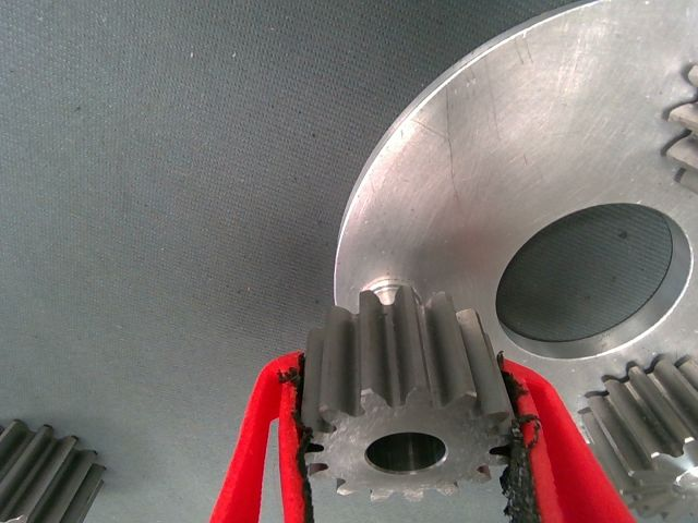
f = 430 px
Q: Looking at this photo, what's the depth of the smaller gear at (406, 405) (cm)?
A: Close to 7.2 centimeters.
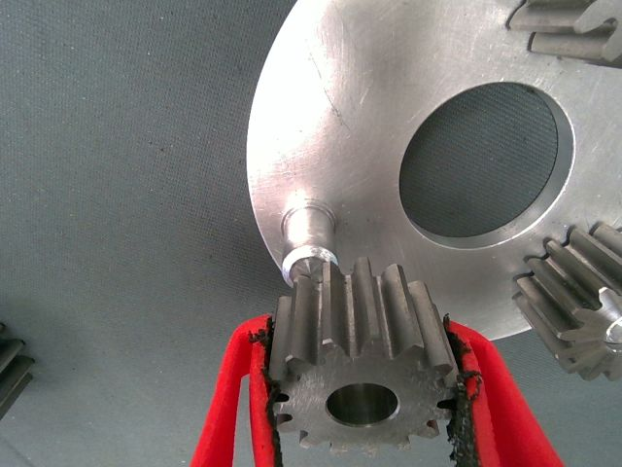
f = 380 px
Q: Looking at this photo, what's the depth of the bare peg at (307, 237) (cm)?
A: Close to 10.6 centimeters.
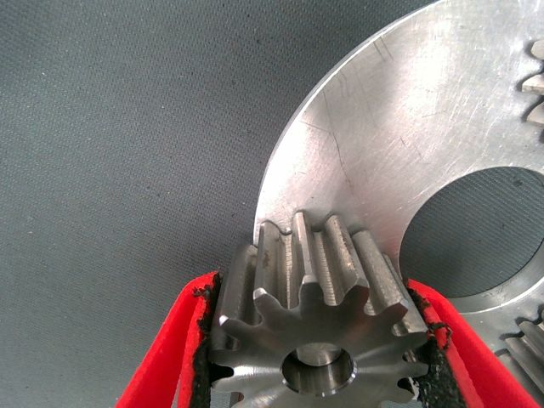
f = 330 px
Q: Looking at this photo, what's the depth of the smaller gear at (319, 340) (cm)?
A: Close to 7.0 centimeters.
